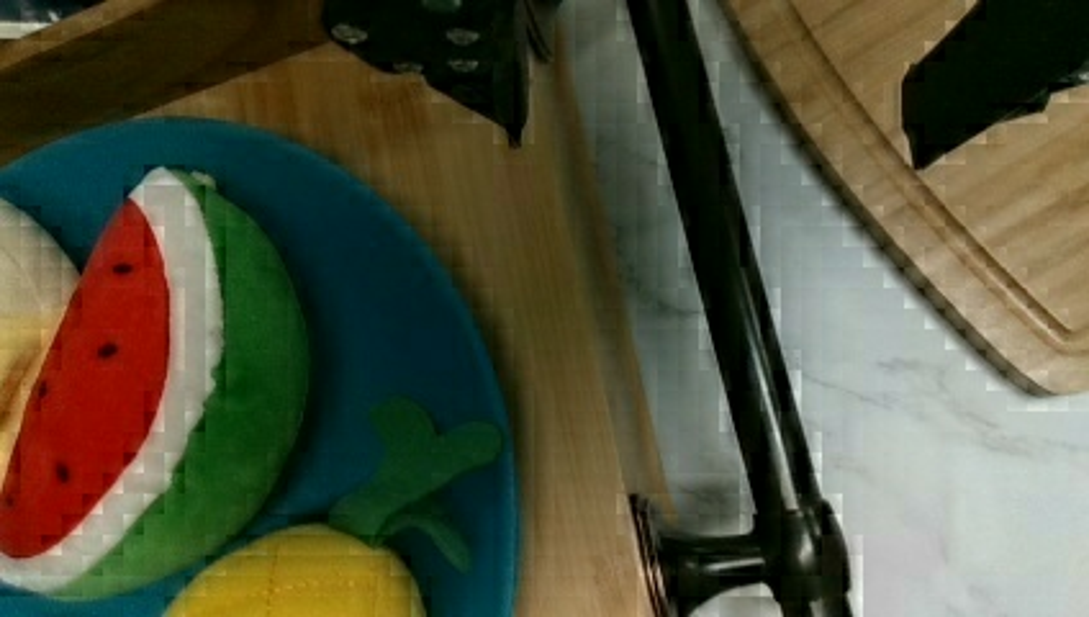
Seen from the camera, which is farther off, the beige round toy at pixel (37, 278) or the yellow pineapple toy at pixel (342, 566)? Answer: beige round toy
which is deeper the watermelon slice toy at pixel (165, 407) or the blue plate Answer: blue plate
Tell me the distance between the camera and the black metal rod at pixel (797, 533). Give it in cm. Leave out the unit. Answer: 25.3
